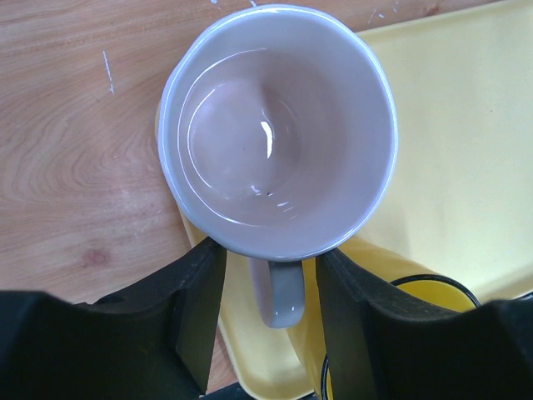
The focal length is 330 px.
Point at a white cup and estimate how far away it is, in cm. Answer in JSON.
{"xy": [280, 207], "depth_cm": 15.8}
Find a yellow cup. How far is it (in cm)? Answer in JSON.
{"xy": [413, 278], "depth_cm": 14.4}
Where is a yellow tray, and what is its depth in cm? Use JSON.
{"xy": [454, 212], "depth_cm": 24.3}
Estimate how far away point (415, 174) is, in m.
0.230
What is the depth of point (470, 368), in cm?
3.9
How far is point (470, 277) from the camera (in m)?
0.257
